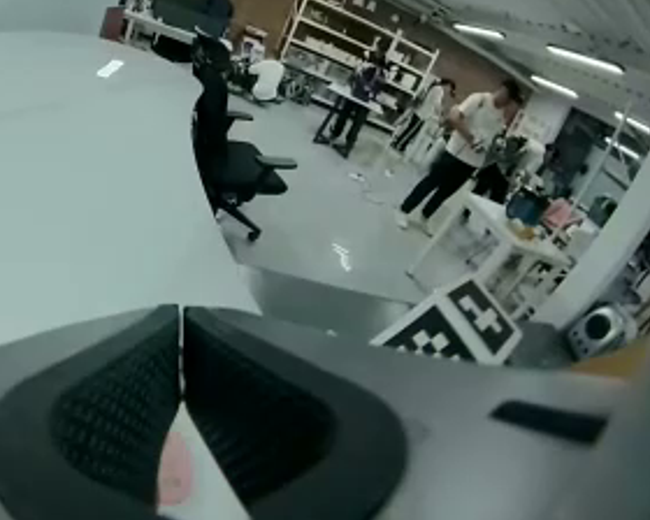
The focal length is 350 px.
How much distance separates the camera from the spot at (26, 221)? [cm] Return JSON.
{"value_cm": 22.6}
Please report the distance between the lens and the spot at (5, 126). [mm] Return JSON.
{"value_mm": 268}
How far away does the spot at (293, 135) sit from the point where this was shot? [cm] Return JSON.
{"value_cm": 427.9}
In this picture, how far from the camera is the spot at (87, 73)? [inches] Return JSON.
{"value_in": 18.7}
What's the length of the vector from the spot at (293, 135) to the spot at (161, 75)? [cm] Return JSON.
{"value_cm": 378.2}
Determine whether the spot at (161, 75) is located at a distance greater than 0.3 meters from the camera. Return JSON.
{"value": true}
